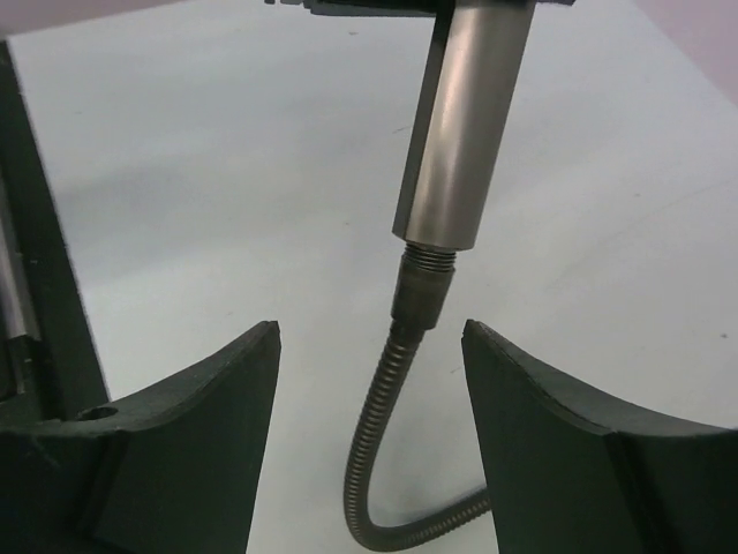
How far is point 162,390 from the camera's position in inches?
3.54

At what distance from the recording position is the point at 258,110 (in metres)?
0.430

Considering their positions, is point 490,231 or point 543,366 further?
point 490,231

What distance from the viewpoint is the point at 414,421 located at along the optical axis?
12.93 inches

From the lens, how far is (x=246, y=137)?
415mm

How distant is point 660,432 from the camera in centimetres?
6.1

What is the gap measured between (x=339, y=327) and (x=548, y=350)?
6.67 inches

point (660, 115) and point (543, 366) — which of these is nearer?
point (543, 366)

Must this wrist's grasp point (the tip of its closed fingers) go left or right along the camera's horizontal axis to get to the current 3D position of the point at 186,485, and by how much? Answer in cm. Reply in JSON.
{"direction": "left", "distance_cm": 3.2}

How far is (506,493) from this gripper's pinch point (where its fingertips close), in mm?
66

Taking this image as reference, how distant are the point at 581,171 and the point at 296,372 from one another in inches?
13.23

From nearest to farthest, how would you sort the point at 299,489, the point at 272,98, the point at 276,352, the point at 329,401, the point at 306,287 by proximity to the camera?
the point at 276,352
the point at 299,489
the point at 329,401
the point at 306,287
the point at 272,98

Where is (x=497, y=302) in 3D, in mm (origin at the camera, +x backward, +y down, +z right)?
(-376, 19, 103)

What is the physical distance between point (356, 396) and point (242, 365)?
0.760ft

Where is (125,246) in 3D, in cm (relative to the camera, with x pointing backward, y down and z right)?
(-35.9, -2.7, -20.0)

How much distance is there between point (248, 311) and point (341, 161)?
6.45 inches

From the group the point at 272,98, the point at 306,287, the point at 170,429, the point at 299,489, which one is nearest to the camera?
the point at 170,429

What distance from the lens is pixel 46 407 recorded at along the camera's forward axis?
302 mm

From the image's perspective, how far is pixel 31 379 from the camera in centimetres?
30.7

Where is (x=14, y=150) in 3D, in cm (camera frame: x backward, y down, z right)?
(-38.4, -11.1, -31.0)

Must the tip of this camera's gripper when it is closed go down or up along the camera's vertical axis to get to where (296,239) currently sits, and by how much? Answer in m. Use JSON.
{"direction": "up", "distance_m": 0.051}

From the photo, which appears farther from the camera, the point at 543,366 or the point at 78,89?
the point at 78,89

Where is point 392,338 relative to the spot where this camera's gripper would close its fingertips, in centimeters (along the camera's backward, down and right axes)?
(-3.4, 0.7, 0.9)

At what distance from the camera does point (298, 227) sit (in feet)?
1.255

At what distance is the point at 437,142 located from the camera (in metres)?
0.156

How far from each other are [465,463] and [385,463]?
0.057 metres

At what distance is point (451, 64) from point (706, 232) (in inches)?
16.14
